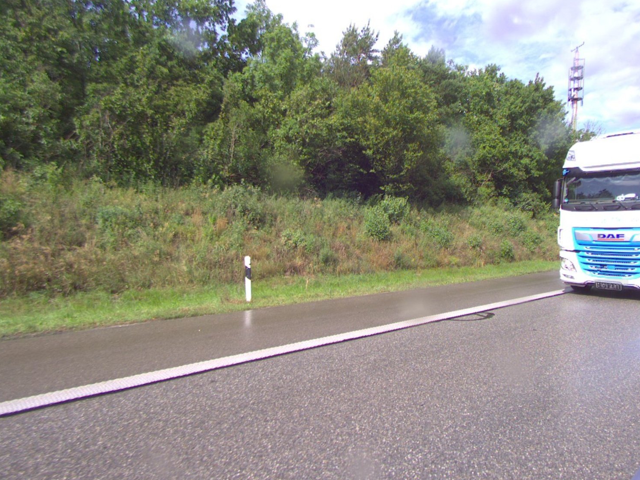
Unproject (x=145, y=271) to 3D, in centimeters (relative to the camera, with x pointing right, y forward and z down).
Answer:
(-430, 1065, 75)

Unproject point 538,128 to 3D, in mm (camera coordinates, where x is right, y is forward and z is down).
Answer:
(16548, 31861, -8122)

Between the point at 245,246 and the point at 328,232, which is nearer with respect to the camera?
the point at 245,246

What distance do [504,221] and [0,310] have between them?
2278 cm

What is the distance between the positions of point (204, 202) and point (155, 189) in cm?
172

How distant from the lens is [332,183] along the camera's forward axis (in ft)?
67.3

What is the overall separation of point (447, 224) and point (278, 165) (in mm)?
8918

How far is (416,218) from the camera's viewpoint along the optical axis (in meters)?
20.5

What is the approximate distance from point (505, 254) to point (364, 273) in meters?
10.7

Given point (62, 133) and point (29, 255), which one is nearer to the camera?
point (29, 255)

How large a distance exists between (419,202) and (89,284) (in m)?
17.9

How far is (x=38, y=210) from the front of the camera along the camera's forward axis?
37.5ft

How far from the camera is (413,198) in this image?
79.9 ft

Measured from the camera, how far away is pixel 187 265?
1141 cm

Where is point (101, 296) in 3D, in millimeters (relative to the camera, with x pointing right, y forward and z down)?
(-4746, 9465, 1193)

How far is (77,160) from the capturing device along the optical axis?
15423 mm

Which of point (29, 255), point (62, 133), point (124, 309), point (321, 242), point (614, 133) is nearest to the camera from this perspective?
point (124, 309)

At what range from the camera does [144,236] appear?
1166 cm

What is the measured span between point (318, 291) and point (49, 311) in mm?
5542

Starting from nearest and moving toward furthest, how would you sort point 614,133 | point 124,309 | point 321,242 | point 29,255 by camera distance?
point 124,309 < point 29,255 < point 614,133 < point 321,242

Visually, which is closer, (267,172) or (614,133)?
(614,133)

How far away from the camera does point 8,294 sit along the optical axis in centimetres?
882

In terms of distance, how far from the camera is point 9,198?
11.2 m
